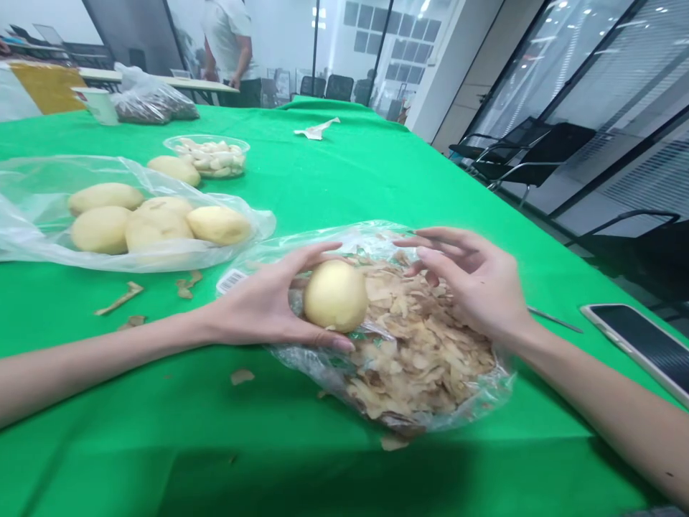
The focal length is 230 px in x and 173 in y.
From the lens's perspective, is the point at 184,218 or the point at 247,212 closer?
the point at 184,218

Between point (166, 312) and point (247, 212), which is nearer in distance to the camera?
point (166, 312)

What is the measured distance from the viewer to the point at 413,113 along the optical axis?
3896 millimetres

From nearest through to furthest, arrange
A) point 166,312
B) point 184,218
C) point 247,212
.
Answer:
1. point 166,312
2. point 184,218
3. point 247,212

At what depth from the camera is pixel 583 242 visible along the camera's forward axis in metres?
1.356

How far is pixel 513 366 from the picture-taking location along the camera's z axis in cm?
20.2

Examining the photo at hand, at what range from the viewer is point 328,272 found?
0.187 m

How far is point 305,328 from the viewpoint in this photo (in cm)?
16.4

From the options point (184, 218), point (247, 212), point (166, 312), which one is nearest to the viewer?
point (166, 312)

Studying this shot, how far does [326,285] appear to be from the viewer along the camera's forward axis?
0.175 meters

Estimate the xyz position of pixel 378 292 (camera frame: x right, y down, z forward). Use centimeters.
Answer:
(3.6, 4.7, 24.1)

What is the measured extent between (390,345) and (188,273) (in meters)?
0.227

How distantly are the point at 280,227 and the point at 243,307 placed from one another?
0.665 ft

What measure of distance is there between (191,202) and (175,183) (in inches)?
1.69

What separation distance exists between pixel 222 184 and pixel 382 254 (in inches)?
13.79

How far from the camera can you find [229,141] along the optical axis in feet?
1.450

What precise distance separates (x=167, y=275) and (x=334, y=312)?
191 mm

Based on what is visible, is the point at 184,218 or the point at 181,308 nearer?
the point at 181,308

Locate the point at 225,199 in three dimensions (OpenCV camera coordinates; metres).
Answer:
(-0.150, -0.099, 0.279)

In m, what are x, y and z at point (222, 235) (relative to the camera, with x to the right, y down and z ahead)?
(-0.137, -0.034, 0.250)

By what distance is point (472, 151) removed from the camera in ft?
7.507

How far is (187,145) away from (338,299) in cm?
48.7

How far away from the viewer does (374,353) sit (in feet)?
0.639
